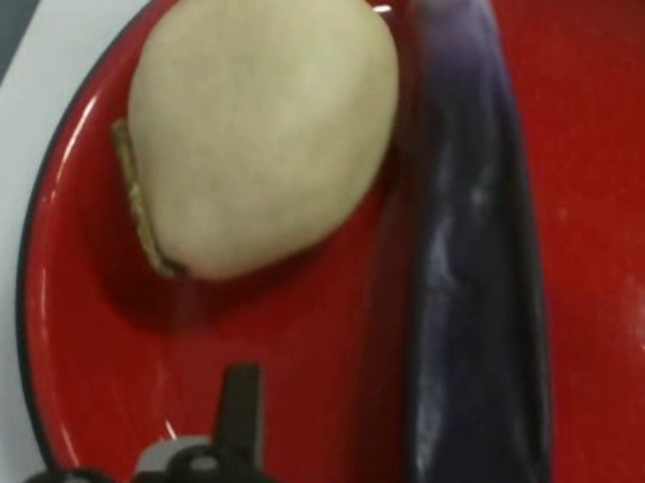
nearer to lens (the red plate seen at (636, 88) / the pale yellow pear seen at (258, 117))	pale yellow pear
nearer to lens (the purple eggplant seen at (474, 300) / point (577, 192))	purple eggplant seen at (474, 300)
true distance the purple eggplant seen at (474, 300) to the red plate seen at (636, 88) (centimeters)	10
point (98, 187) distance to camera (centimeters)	29
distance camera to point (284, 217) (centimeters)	26
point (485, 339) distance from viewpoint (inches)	10
